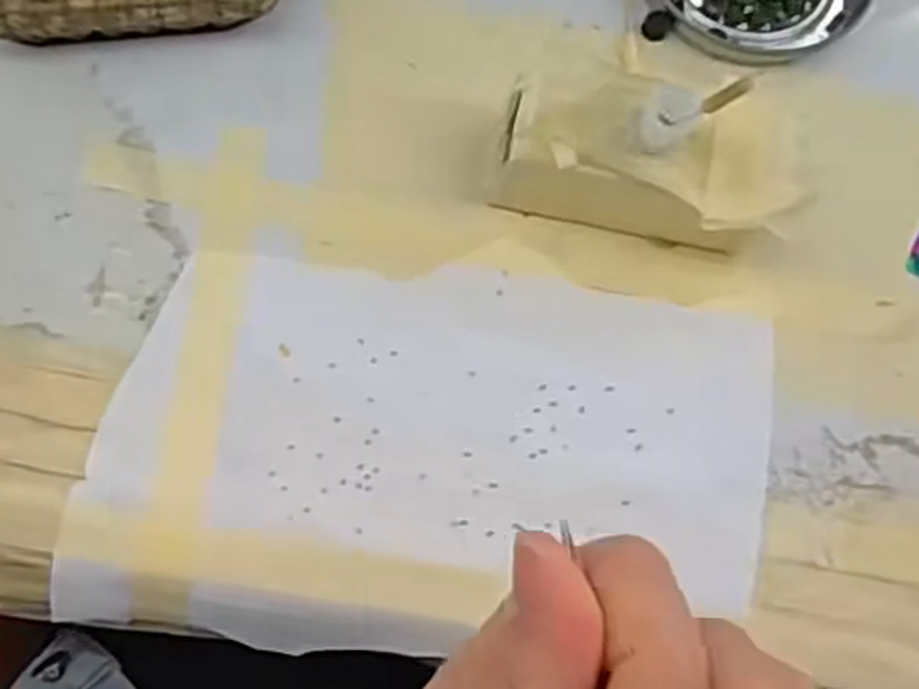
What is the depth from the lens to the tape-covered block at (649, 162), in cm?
27.6
